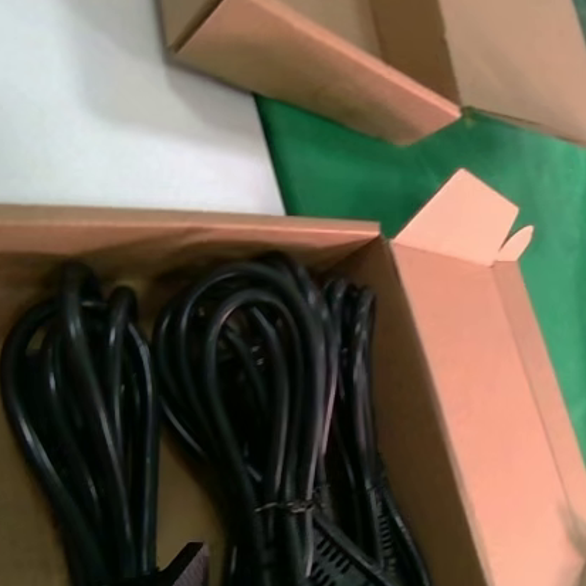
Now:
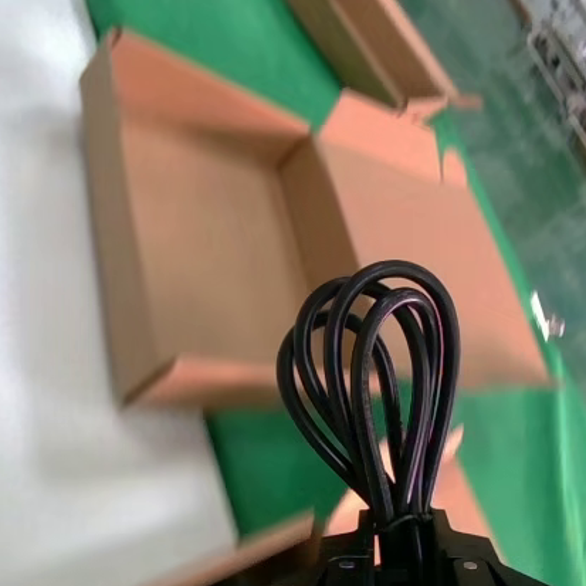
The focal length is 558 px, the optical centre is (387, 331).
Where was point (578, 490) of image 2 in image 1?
out of view
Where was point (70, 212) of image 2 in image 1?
out of view
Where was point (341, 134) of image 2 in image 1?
out of view
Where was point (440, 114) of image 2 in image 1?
out of view
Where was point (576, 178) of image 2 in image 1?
out of view
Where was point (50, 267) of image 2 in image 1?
out of view
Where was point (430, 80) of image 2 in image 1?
out of view
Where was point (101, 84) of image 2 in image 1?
out of view
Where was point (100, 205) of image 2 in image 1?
out of view
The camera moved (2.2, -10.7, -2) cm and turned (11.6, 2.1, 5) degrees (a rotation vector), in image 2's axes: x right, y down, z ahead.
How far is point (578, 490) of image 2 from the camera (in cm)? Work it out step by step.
In image 1: out of view, so can't triangulate
Estimated depth: about 64.8 cm
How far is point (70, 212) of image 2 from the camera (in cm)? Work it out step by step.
In image 1: out of view, so can't triangulate
Estimated depth: about 33.6 cm
